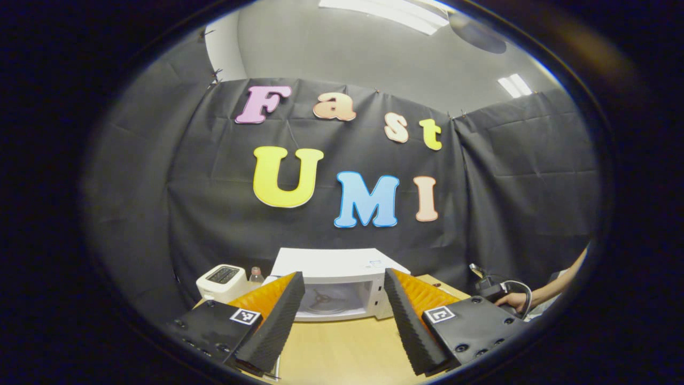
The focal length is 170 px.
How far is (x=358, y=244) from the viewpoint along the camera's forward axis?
881 mm

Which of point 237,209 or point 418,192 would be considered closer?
point 237,209

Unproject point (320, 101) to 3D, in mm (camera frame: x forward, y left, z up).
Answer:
(903, 133, 662)

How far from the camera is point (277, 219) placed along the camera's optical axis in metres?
0.759

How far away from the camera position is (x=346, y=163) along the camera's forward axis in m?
0.896

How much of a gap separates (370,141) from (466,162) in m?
0.814

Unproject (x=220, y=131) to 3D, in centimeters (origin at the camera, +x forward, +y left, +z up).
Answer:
(69.5, 66.8, 40.4)

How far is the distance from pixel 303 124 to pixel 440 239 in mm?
1172

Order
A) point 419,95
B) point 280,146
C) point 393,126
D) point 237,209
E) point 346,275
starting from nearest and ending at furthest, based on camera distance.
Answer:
point 346,275 → point 237,209 → point 280,146 → point 393,126 → point 419,95

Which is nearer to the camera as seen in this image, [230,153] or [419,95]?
[230,153]

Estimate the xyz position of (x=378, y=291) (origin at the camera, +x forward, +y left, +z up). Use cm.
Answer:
(48.4, -12.2, -36.5)

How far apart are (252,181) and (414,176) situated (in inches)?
36.42

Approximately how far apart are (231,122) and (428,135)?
4.288ft

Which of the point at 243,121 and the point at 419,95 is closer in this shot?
the point at 243,121

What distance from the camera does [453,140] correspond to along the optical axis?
1.127 metres

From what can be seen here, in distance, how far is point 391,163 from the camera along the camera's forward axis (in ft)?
3.185

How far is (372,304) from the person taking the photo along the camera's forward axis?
486mm

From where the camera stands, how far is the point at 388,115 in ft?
3.260

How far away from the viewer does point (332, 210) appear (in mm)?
851

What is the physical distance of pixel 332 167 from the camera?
87.4 cm

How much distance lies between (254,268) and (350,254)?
375 millimetres

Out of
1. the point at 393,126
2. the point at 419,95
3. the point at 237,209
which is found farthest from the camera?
the point at 419,95

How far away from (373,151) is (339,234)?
1.846 feet
